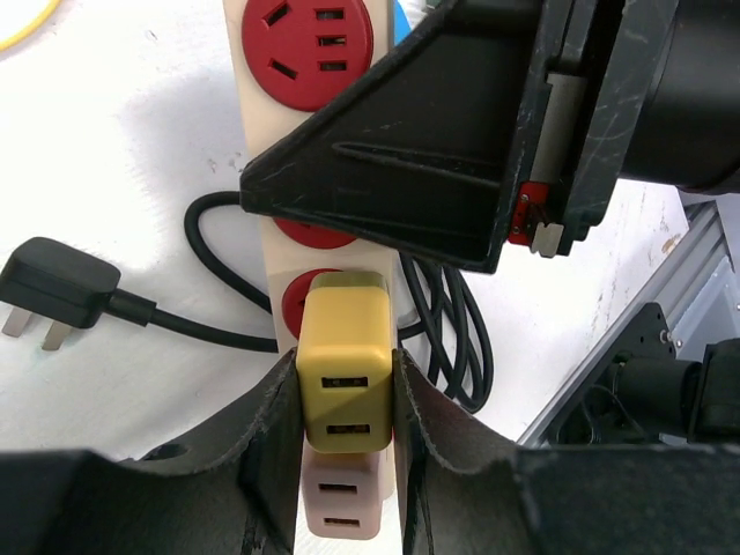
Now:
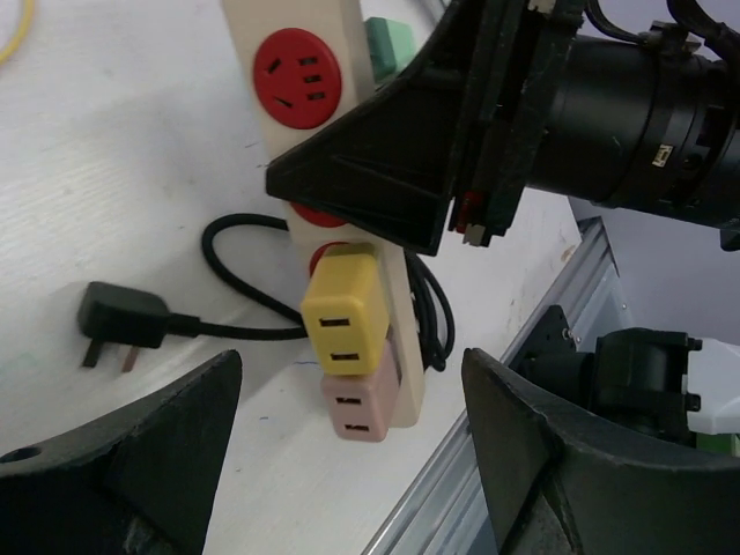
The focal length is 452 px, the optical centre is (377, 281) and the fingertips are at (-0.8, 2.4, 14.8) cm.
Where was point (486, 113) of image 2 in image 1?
[572, 47]
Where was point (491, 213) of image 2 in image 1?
[574, 204]
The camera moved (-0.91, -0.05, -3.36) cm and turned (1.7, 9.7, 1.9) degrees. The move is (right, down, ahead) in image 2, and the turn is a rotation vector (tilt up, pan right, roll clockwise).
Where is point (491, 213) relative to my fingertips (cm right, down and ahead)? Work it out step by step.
In image 1: (574, 204)
Lens distortion: small
With the camera's turn undone = (574, 204) rotated by (-1.7, -9.7, -1.9) degrees = (486, 217)
Shift in x = 486 − 491 = -5 px, too small to triangulate
Estimated depth ≈ 16.1 cm
Right of the camera = (x − centre x) × depth ÷ focal length = (491 − 377) × 16.1 ÷ 452 = 4.1 cm
Down from the camera = (y − centre y) × depth ÷ focal length = (213 − 281) × 16.1 ÷ 452 = -2.4 cm
Offset = (right, down, depth) − fingertips = (4.1, -2.4, 16.1) − (-0.8, 2.4, 14.8) = (4.9, -4.8, 1.3) cm
Between the fingers? no
